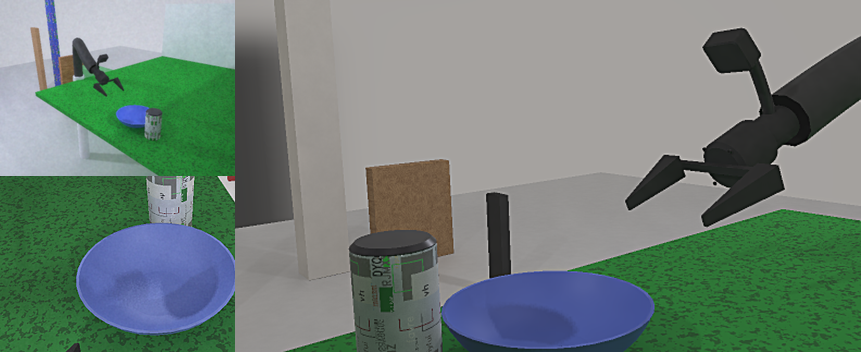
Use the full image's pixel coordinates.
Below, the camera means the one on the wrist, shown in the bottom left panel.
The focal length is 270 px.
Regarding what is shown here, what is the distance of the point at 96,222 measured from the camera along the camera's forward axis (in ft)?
1.614

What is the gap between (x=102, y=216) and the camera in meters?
0.507

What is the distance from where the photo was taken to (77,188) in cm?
60.8

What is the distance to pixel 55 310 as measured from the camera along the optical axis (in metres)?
0.349

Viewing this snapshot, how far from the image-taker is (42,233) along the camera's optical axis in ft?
1.597

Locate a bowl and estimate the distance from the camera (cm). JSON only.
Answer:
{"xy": [156, 278], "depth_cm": 35.9}

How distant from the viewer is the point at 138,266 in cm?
37.8

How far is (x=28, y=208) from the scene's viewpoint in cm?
56.3

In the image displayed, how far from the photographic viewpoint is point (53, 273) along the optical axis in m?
0.404

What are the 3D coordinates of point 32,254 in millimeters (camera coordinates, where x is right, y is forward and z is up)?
(-129, 446, 15)

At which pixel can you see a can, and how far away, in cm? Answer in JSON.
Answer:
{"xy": [170, 188], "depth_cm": 34.7}
